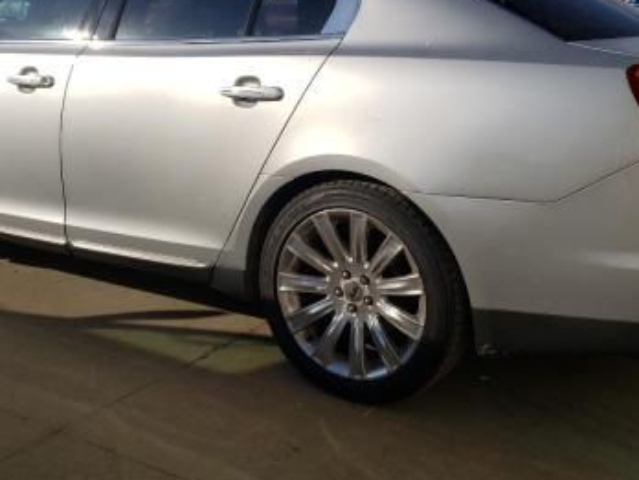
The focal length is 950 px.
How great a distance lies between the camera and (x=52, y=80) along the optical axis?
150 inches

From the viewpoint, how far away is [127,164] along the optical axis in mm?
3637

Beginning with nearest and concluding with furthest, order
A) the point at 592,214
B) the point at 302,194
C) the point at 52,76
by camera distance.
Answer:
the point at 592,214, the point at 302,194, the point at 52,76

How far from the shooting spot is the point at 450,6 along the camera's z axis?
3077 mm

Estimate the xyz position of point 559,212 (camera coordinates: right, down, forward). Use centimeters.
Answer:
(70, -8, 276)

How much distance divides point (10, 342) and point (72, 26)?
1.30 m

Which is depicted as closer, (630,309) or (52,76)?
(630,309)

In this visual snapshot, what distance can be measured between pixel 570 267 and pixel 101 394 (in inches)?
64.7

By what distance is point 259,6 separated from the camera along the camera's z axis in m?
3.44

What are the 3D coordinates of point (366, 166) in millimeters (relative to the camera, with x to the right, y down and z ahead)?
(149, -235, 3022)

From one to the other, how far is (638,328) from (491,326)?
435 millimetres

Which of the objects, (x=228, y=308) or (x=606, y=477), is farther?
(x=228, y=308)

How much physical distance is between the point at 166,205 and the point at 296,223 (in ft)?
1.99

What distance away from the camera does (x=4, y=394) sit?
3.31m

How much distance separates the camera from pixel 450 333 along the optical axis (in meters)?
3.03

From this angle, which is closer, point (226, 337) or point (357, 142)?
point (357, 142)

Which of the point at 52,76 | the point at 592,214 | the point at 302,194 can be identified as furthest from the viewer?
the point at 52,76

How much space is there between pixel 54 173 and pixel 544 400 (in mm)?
2109

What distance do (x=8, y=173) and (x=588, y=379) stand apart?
250 centimetres

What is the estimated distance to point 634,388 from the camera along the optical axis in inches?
137

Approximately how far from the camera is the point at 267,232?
133 inches

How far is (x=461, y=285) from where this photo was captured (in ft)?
9.81

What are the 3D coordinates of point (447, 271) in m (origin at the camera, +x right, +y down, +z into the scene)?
(0.40, 0.10, 2.98)
